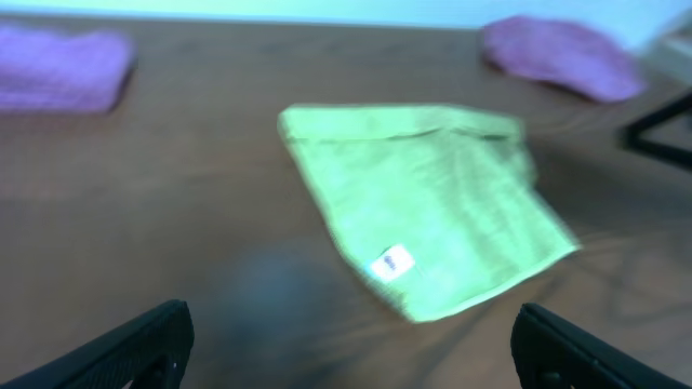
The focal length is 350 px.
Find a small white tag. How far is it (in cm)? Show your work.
Position in the image: (395, 263)
Edges: (384, 254), (401, 275)
Apparent span = √((401 - 384)² + (275 - 254)²) = 27 px
Real span ≈ 2.1 cm
Depth = focal length · real span / apparent span = 350 · 2.1 / 27 = 27.2 cm
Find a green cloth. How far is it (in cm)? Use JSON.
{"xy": [416, 171], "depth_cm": 36.1}
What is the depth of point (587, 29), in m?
0.667
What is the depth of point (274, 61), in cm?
47.7
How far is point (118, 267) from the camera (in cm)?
23.6
